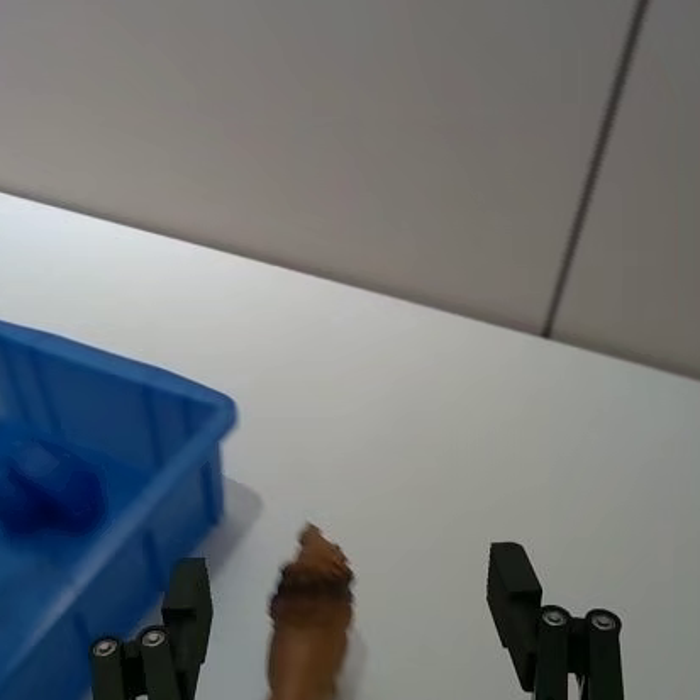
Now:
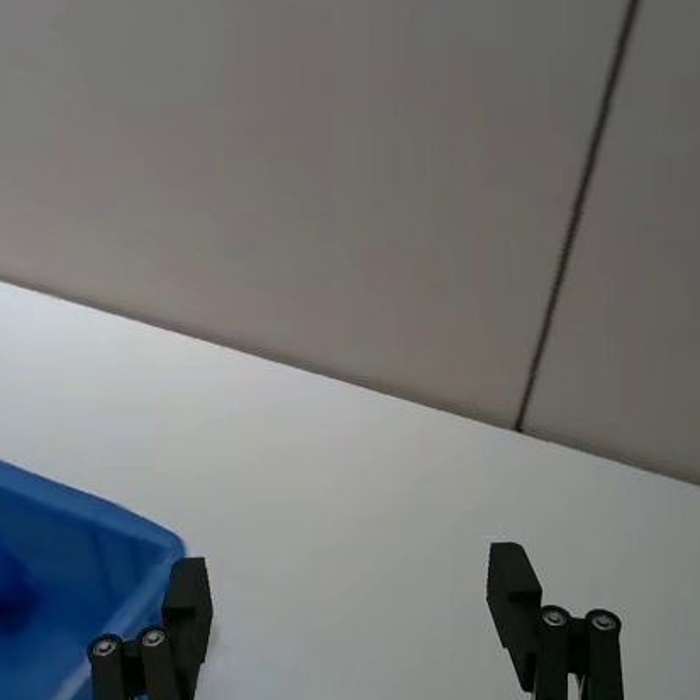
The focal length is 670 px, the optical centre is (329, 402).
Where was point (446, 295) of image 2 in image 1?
[478, 200]
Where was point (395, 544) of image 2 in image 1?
[428, 432]
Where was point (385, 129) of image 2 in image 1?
[422, 28]
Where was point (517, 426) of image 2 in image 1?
[546, 332]
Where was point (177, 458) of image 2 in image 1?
[215, 357]
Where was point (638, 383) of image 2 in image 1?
[666, 284]
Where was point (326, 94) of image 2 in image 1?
out of view
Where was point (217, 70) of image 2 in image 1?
out of view
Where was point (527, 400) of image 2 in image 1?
[555, 310]
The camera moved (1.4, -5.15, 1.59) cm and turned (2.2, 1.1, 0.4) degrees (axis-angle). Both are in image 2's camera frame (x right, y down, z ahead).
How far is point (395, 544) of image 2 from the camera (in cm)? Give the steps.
Match in image 1: (428, 432)
Lens distortion: small
With the camera's turn undone = (428, 432) rotated by (-2.2, -1.1, -0.4) degrees = (415, 457)
Disparity in y = 457 - 544 = -87 px
Pixels from centre = 457 - 402 = 55 px
Depth = (focal length * move down - pixels from centre * move ahead) / disparity = (670 * (-5.15) - 55 * 1.59) / (-87) = (-3450.5 - 87.45) / (-87) = -3537.95 / (-87) = 40.7 cm
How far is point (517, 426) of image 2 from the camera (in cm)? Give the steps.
Match in image 1: (546, 332)
Lens distortion: small
With the camera's turn undone = (546, 332) rotated by (-2.2, -1.1, -0.4) degrees = (531, 357)
Disparity in y = 357 - 426 = -69 px
Pixels from centre = 357 - 402 = -45 px
Depth = (focal length * move down - pixels from centre * move ahead) / disparity = (670 * (-5.15) - (-45) * 1.59) / (-69) = (-3450.5 - (-71.55)) / (-69) = -3378.95 / (-69) = 49.0 cm
